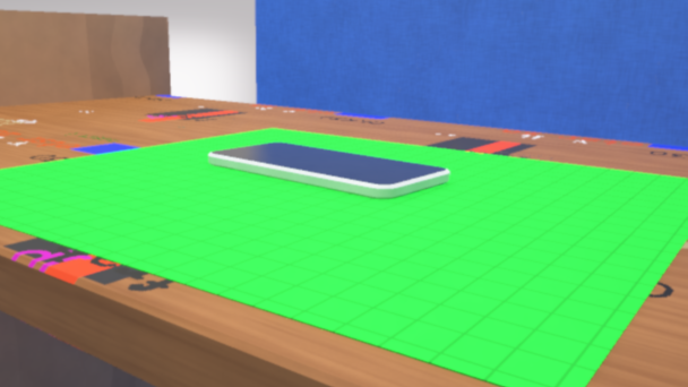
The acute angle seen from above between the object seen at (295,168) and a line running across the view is 39°.
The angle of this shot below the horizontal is 13°.
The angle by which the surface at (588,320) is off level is 0°.
